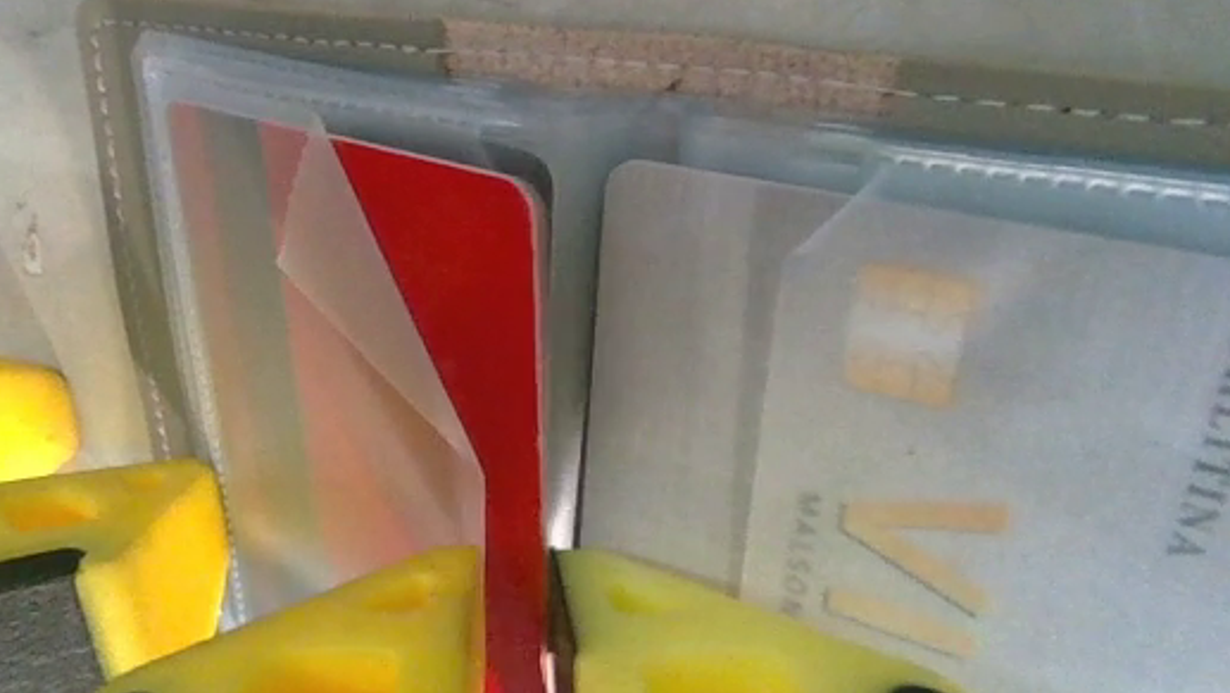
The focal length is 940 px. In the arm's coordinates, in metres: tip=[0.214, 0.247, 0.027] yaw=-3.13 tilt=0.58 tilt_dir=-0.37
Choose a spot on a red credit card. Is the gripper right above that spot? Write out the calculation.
Red credit card: at (467, 291)
Spot straight below the gripper: (590, 522)
Error right in the picture ≈ -0.010 m
Error up in the picture ≈ 0.029 m
Picture right, in the arm's axes = (cos(yaw), sin(yaw)) = (cos(-3.13), sin(-3.13)) = (-1.000, -0.012)
Picture up, in the arm's axes = (-sin(yaw), cos(yaw)) = (0.012, -1.000)
Move = error right × picture right + error up × picture up = -0.010 × (-1.000, -0.012) + 0.029 × (0.012, -1.000) = (0.010, -0.029) m
Goal = tip + move = (0.214, 0.247) + (0.010, -0.029) = (0.224, 0.218) m
Distance to move = √(0.010² + (-0.029)²) = 0.031 m
Lined up (within 0.02 m)? 0.031 ≥ 0.02, so no
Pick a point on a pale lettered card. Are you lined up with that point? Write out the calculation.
Pale lettered card: at (993, 477)
Spot straight below the gripper: (590, 522)
Error right in the picture ≈ 0.039 m
Error up in the picture ≈ 0.017 m
Picture right, in the arm's axes = (cos(yaw), sin(yaw)) = (cos(-3.13), sin(-3.13)) = (-1.000, -0.012)
Picture up, in the arm's axes = (-sin(yaw), cos(yaw)) = (0.012, -1.000)
Move = error right × picture right + error up × picture up = 0.039 × (-1.000, -0.012) + 0.017 × (0.012, -1.000) = (-0.039, -0.017) m
Goal = tip + move = (0.214, 0.247) + (-0.039, -0.017) = (0.175, 0.230) m
Distance to move = √((-0.039)² + (-0.017)²) = 0.043 m
Lined up (within 0.02 m)? 0.043 ≥ 0.02, so no
